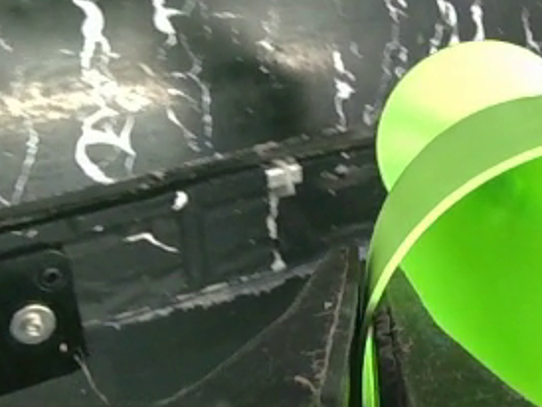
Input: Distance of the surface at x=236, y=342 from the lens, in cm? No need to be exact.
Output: 45
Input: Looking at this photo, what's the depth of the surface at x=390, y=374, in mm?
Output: 89
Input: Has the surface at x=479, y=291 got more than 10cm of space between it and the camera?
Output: yes
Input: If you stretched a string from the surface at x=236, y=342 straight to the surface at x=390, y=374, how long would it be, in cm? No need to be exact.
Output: 37
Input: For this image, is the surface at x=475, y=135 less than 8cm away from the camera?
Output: no
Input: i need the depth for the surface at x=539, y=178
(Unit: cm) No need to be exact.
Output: 20
